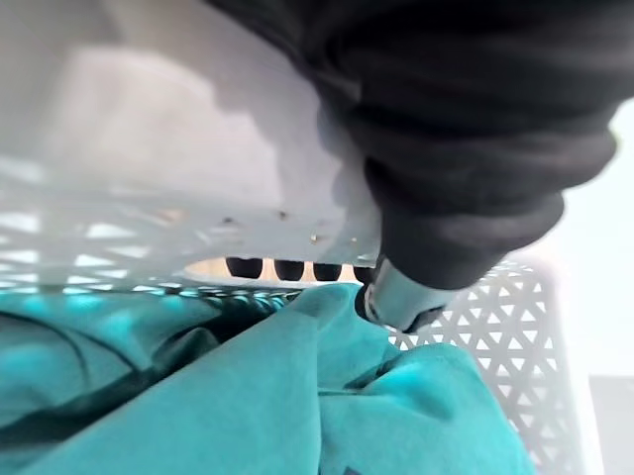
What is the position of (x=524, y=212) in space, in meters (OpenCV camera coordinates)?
(0.042, -0.007, 0.063)

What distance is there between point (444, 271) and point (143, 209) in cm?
7.4

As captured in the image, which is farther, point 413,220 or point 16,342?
point 16,342

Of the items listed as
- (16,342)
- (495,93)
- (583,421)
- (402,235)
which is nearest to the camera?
(495,93)

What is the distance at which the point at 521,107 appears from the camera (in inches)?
1.90

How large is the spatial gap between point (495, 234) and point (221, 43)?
6.3cm

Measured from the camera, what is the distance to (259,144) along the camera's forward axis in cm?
6.4

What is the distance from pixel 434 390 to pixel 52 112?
0.425 ft

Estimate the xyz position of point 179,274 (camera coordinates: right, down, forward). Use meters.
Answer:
(-0.054, 0.010, 0.111)

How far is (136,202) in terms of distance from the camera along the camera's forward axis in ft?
0.23

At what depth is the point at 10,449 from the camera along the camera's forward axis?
79 mm

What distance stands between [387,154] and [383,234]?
26 mm

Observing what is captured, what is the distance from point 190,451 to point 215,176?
7.5 cm

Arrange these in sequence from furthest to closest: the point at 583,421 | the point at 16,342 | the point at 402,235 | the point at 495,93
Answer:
the point at 583,421 > the point at 16,342 > the point at 402,235 > the point at 495,93

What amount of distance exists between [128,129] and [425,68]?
0.05 m

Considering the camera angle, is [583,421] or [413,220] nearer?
[413,220]

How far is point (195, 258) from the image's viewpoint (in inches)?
4.04

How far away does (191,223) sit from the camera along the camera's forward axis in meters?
0.08

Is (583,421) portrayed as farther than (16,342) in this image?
Yes

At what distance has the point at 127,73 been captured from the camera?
4.9 cm

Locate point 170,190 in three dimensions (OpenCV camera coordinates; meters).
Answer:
(-0.034, -0.013, 0.067)

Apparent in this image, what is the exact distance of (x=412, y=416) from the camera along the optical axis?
0.338ft

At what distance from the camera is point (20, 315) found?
4.12 inches
